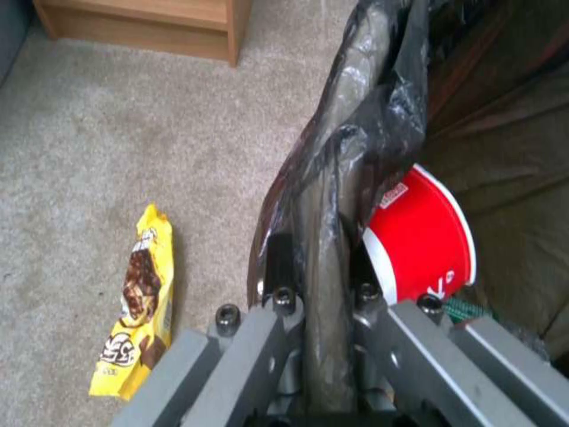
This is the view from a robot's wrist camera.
| camera depth of the dark liner near (349, 148) | 4.2 inches |
| real distance the dark liner near (349, 148) to the point at (18, 342) | 17.1 inches |
| depth to the point at (76, 206) | 16.9 inches |
| larger camera distance the point at (18, 342) or the point at (86, 214) | the point at (86, 214) |
| the yellow wrapper near (137, 308) distance from viewpoint | 12.7 inches |
| the point at (81, 211) depth value | 16.8 inches |
